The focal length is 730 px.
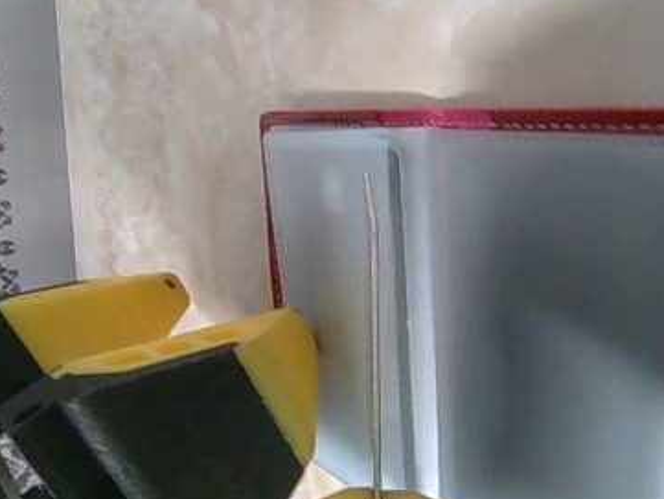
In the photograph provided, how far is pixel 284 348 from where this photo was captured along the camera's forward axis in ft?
0.58

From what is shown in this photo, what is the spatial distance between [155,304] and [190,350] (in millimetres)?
118

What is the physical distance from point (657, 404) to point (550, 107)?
0.174 feet

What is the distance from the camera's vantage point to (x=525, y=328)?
0.428 ft

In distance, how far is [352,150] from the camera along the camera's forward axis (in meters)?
0.17

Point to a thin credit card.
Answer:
[374,339]

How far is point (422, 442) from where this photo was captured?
0.536 ft

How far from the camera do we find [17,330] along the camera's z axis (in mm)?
250

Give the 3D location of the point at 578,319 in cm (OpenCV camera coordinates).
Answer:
(4.1, 1.2, 11.9)

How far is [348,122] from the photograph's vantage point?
0.608 ft

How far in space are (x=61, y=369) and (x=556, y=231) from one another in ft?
0.36

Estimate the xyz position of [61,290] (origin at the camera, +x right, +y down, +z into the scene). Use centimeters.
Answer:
(-9.5, 1.4, 26.2)

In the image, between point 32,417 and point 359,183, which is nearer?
point 32,417

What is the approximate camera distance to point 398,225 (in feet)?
0.51

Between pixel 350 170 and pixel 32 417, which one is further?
pixel 350 170

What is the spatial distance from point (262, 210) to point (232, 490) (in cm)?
10.6

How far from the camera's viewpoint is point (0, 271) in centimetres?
60.6

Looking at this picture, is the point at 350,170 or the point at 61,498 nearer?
the point at 61,498
